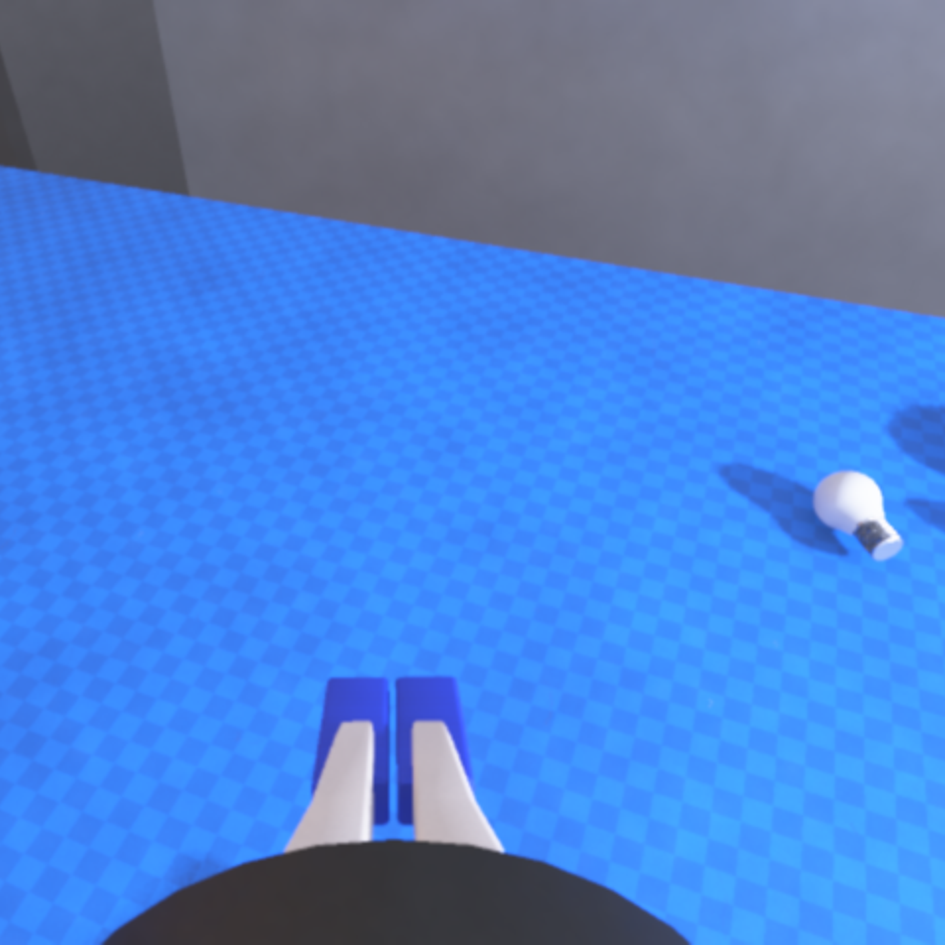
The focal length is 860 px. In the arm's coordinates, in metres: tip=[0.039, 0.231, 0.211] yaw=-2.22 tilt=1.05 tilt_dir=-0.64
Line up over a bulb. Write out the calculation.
Bulb: at (857, 512)
Spot straight below the gripper: (400, 938)
Gap right in the image ≈ 0.172 m
Gap up in the image ≈ 0.141 m
Image right, in the arm's axes = (cos(yaw), sin(yaw)) = (cos(-2.22), sin(-2.22)) = (-0.605, -0.797)
Image up, in the arm's axes = (-sin(yaw), cos(yaw)) = (0.797, -0.605)
Move = gap right × image right + gap up × image up = 0.172 × (-0.605, -0.797) + 0.141 × (0.797, -0.605) = (0.008, -0.222) m
Target = tip + move = (0.039, 0.231) + (0.008, -0.222) = (0.047, 0.009) m
Distance to move = √(0.008² + (-0.222)²) = 0.222 m
Lined up before the move (within 0.02 m)? 0.222 ≥ 0.02, so no
